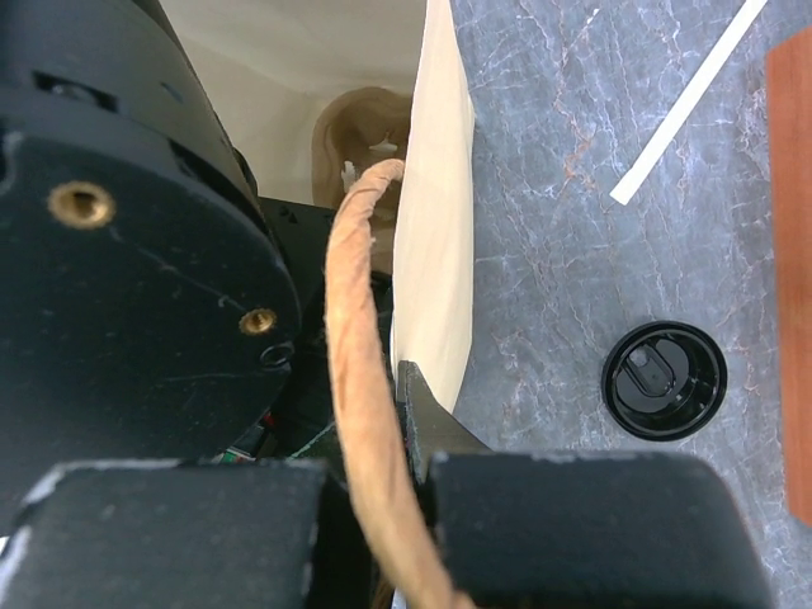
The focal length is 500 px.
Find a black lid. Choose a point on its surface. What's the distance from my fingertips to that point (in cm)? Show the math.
Where the fingertips would meet: pixel (397, 375), depth ≈ 14.9 cm
Black lid: pixel (664, 381), depth ≈ 37.4 cm
Ahead = object depth − fingertip depth = 37.4 − 14.9 = 22.5 cm
Right of the fingertips ≈ 20.0 cm
Down from the fingertips ≈ 3.7 cm
Distance = √(ahead² + right² + down²) = √(22.5² + 20.0² + 3.7²) = 30.3 cm
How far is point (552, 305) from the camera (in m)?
0.38
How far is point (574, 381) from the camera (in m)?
0.38
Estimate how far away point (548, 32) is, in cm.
36.3
